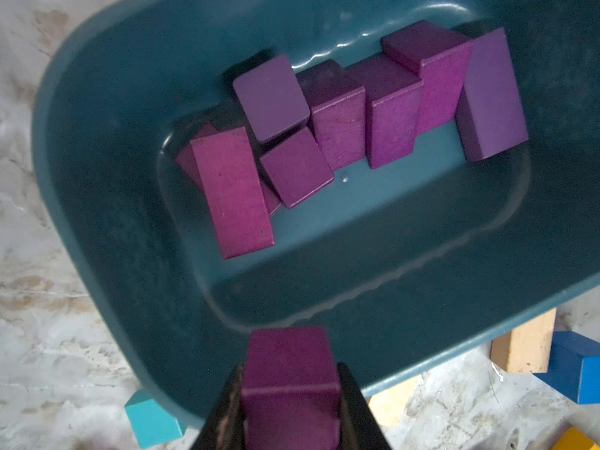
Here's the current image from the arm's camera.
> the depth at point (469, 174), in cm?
16 cm.
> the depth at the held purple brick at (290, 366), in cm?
8 cm.
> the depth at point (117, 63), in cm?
10 cm.
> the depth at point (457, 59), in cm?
13 cm.
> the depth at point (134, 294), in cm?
11 cm.
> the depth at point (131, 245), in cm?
12 cm.
